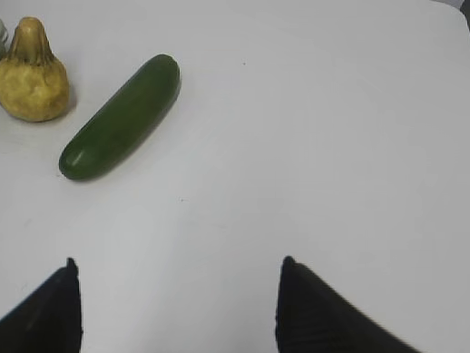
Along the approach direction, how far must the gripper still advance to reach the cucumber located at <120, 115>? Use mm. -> 305 mm
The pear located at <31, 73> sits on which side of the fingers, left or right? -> Left
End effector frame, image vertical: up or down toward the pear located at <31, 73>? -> Up
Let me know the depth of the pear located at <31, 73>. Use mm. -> 397 mm
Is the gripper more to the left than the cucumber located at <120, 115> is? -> No
